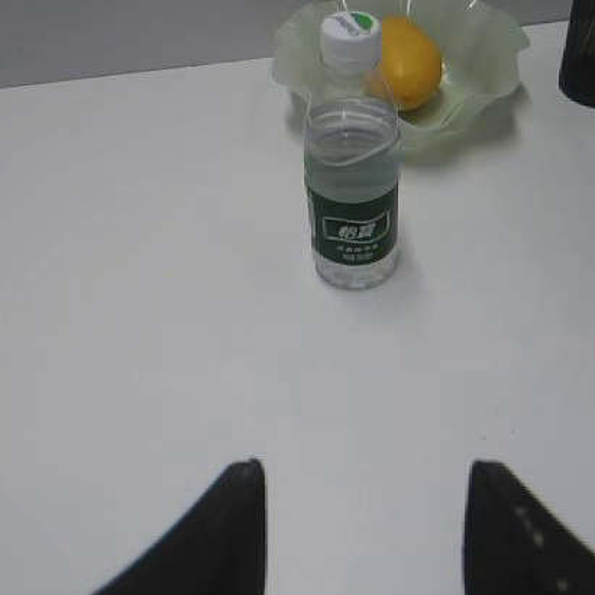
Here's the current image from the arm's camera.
What left/right and up/down correction puts the bottle at [353, 171] dead ahead of the jaws?

left 0.001m, then up 0.009m

What forward distance along the gripper's pointing direction separates the fingertips from the bottle at [353, 171]?

approx. 0.315m

